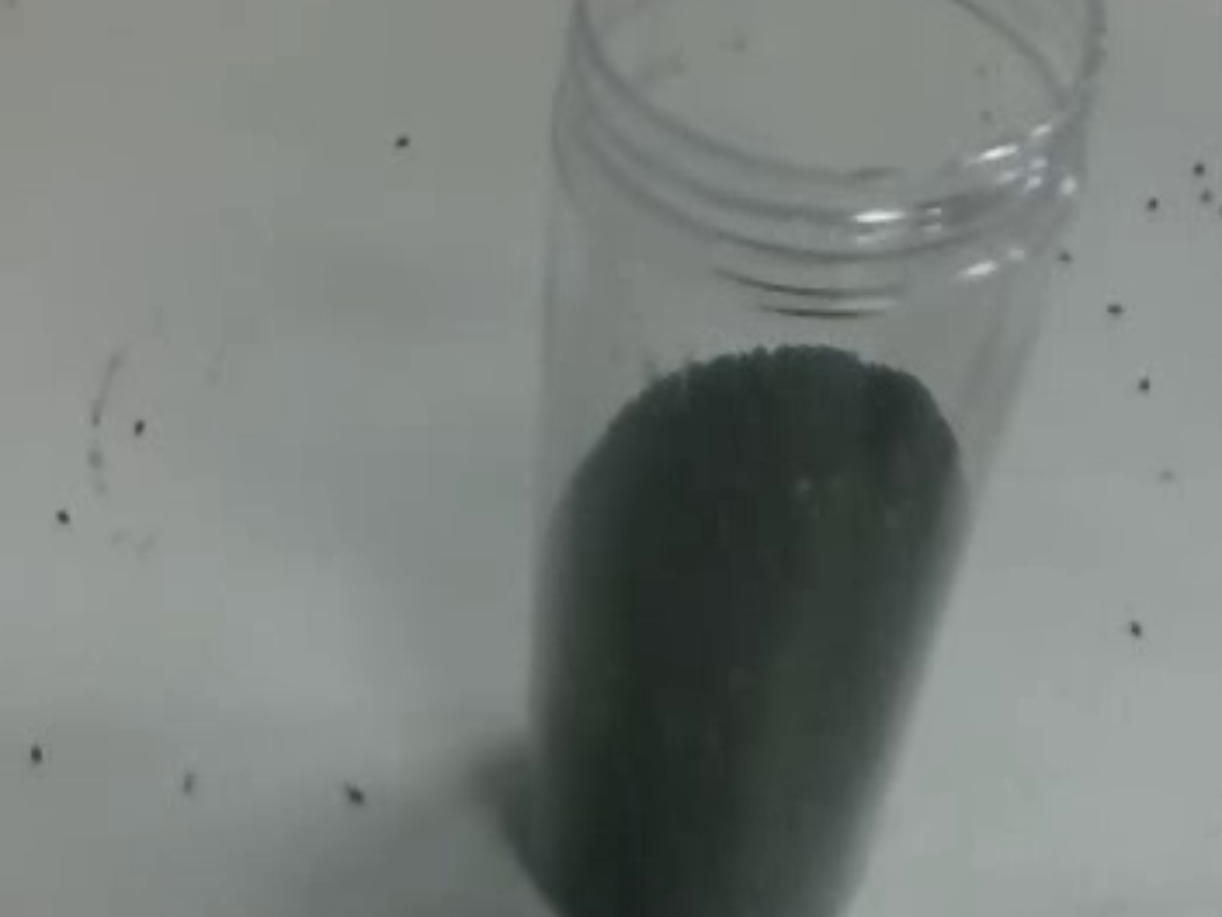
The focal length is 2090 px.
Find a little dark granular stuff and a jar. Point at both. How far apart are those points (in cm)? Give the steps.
Little dark granular stuff: at (755, 533), depth ~ 27.4 cm
Jar: at (824, 95), depth ~ 26.4 cm
Difference across the image ~ 5.4 cm
Depth difference = 27.4 - 26.4 = 1.0 cm
Straight-line distance = sqrt(difference across the image**2 + depth difference**2) = sqrt(5.4**2 + 1.0**2) = 5.5 cm
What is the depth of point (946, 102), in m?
0.263
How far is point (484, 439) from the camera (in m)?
0.444
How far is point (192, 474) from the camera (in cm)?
43.8
